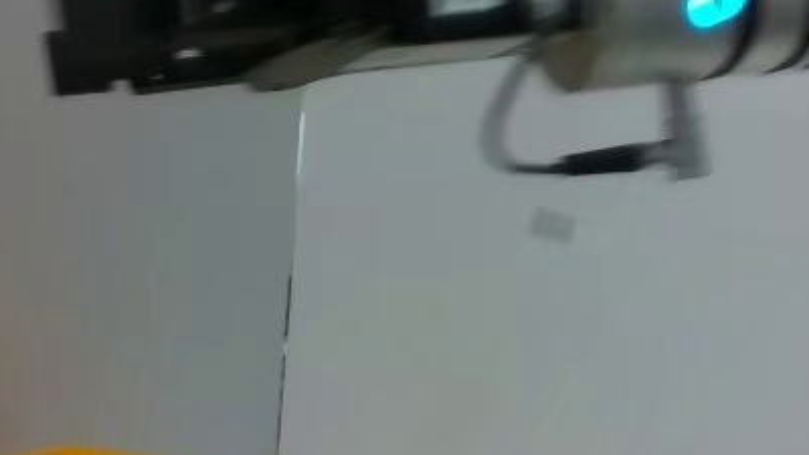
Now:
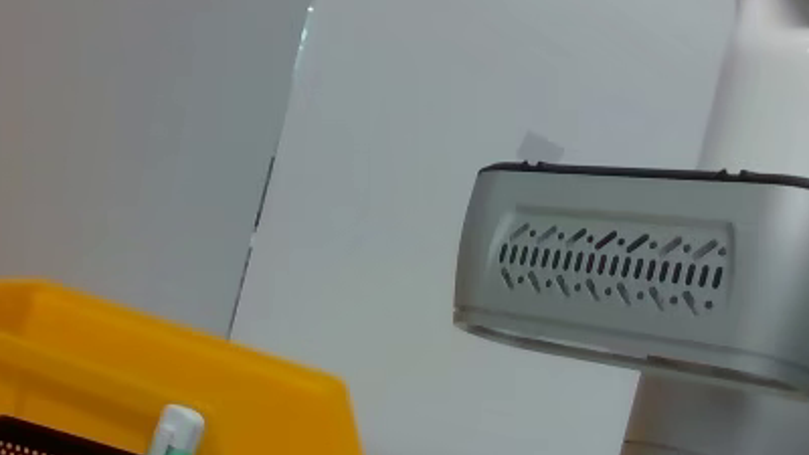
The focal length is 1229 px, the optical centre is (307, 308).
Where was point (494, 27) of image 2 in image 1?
[481, 115]
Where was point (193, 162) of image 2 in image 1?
[207, 300]
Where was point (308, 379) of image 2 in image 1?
out of view
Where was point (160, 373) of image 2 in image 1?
out of view
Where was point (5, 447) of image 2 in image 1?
out of view
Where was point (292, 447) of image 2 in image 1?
out of view
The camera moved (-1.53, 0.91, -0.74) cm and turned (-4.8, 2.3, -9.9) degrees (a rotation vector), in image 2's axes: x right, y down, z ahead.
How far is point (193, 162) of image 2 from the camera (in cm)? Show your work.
In image 1: (207, 300)
Lens distortion: small
With the camera's turn undone = (207, 300) rotated by (4.8, -2.3, 9.9) degrees = (169, 175)
Shift in x = 169 - 193 = -24 px
Pixels from centre = 169 - 307 = -138 px
Depth = (focal length * move right - pixels from centre * move ahead) / shift = (1229 * (-1.53) - (-138) * (-0.74)) / (-24) = (-1880.37 - 102.12) / (-24) = -1982.49 / (-24) = 82.6 cm
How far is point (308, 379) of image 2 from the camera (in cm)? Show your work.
In image 1: out of view, so can't triangulate
Depth by eye ~ 58.9 cm
